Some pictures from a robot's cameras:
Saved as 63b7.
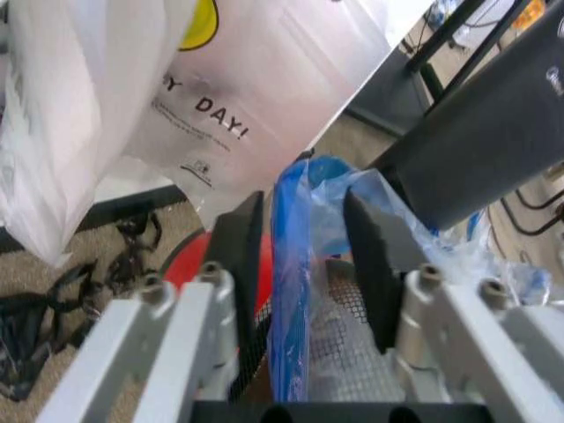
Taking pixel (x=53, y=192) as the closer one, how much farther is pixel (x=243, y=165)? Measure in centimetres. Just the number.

13.6

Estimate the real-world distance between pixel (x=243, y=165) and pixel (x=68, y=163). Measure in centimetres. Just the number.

17.8

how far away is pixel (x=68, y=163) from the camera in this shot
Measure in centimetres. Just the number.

16.2

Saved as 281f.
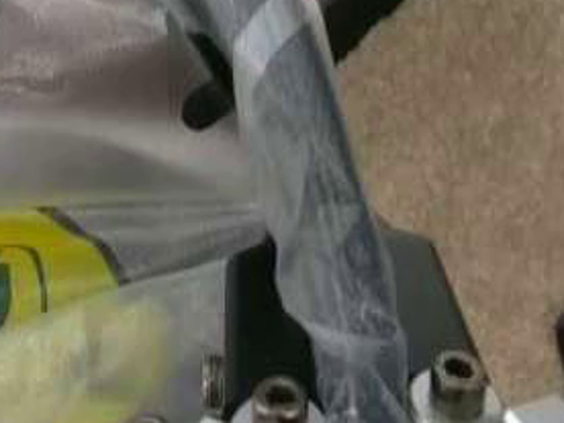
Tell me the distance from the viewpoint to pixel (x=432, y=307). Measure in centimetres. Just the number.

10.6

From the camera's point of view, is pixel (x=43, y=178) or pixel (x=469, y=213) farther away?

pixel (x=469, y=213)

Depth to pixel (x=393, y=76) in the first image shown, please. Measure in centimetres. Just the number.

123.9

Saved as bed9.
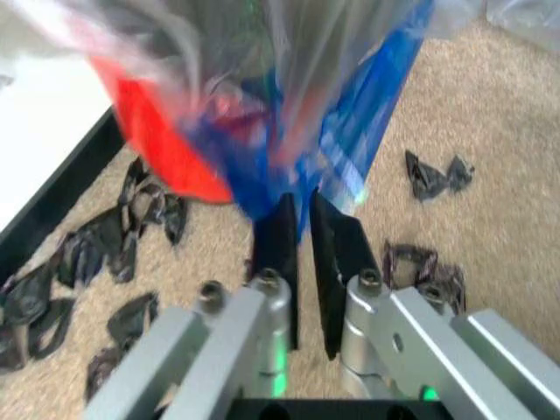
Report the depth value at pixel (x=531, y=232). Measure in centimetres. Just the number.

33.3

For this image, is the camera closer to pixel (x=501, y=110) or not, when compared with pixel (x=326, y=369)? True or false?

false

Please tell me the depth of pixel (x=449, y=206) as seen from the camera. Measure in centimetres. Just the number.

35.6

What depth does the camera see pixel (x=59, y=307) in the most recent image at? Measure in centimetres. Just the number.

39.2

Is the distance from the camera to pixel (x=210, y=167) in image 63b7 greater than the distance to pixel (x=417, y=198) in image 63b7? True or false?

false

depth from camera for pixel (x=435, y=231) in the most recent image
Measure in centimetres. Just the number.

34.7

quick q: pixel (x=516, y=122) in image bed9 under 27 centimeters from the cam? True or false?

false

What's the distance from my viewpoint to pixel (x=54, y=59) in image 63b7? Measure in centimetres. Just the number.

13.1

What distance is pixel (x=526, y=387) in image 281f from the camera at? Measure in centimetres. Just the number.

38.0

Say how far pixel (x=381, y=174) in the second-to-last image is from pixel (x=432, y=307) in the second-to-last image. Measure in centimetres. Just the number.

36.6

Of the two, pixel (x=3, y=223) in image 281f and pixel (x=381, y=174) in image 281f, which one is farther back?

pixel (x=381, y=174) in image 281f

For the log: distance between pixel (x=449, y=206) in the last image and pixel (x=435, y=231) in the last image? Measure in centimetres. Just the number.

3.3

